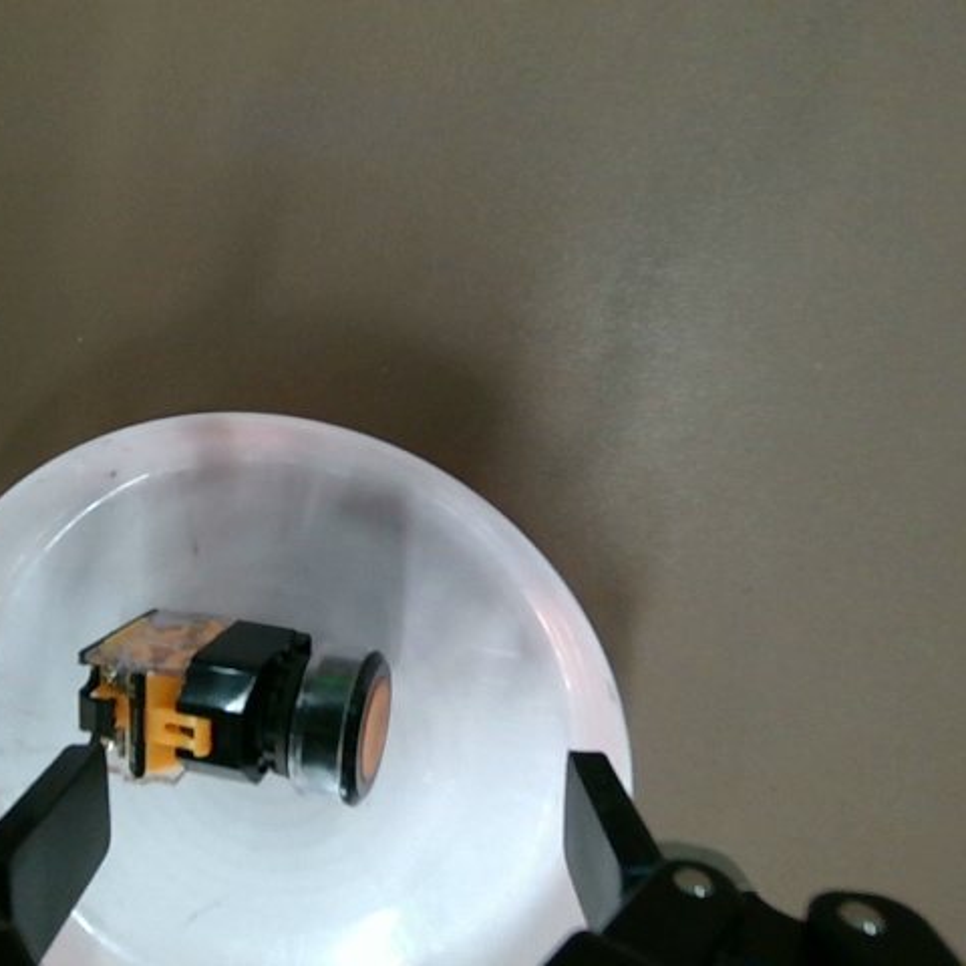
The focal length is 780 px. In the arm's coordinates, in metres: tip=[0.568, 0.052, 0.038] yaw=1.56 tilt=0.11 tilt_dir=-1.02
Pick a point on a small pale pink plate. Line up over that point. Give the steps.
Small pale pink plate: at (250, 506)
Where the gripper would land: (346, 759)
Offset right in the image ~ -0.030 m
Offset up in the image ~ 0.048 m
Image right, in the arm's axes = (cos(yaw), sin(yaw)) = (cos(1.56), sin(1.56)) = (0.011, 1.000)
Image up, in the arm's axes = (-sin(yaw), cos(yaw)) = (-1.000, 0.011)
Move = offset right * image right + offset up * image up = -0.030 * (0.011, 1.000) + 0.048 * (-1.000, 0.011) = (-0.048, -0.029) m
Target = tip + move = (0.568, 0.052) + (-0.048, -0.029) = (0.520, 0.023) m
Length of the move = sqrt((-0.048)**2 + (-0.029)**2) = 0.056 m
Lined up to begin with (within 0.02 m)? 0.056 >= 0.02, so no
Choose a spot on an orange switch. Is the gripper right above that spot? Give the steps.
Orange switch: at (240, 713)
Where the gripper would land: (346, 759)
Offset right in the image ~ -0.024 m
Offset up in the image ~ 0.009 m
Image right, in the arm's axes = (cos(yaw), sin(yaw)) = (cos(1.56), sin(1.56)) = (0.011, 1.000)
Image up, in the arm's axes = (-sin(yaw), cos(yaw)) = (-1.000, 0.011)
Move = offset right * image right + offset up * image up = -0.024 * (0.011, 1.000) + 0.009 * (-1.000, 0.011) = (-0.009, -0.024) m
Target = tip + move = (0.568, 0.052) + (-0.009, -0.024) = (0.559, 0.028) m
Length of the move = sqrt((-0.009)**2 + (-0.024)**2) = 0.026 m
Lined up (within 0.02 m)? 0.026 >= 0.02, so no
